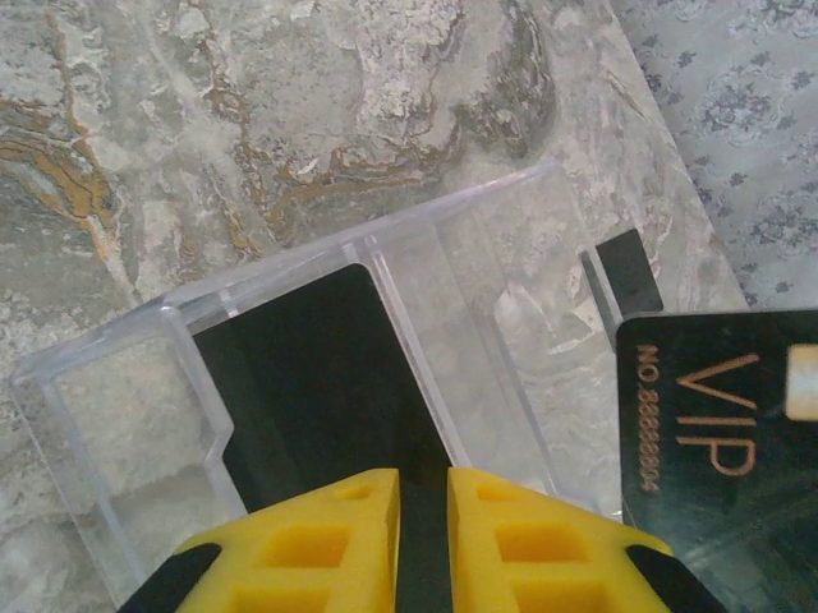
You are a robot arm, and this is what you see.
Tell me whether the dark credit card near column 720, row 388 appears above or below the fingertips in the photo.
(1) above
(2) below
(1) above
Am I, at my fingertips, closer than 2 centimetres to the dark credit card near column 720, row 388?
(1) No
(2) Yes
(1) No
